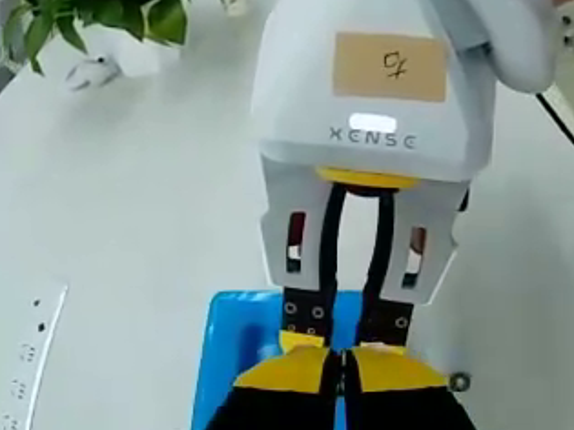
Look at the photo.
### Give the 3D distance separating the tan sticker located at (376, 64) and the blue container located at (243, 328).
24.9cm.

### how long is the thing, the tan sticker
2.6cm.

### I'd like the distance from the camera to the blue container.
27.2cm.

